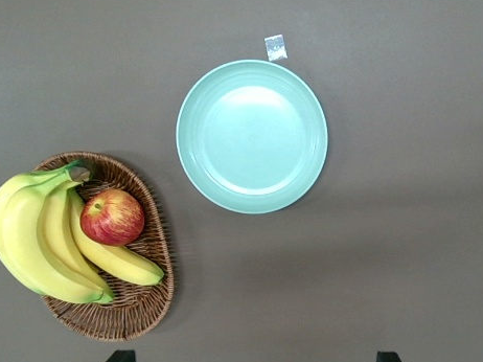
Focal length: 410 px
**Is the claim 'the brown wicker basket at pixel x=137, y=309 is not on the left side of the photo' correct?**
no

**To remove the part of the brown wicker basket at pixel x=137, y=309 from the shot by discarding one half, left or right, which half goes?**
left

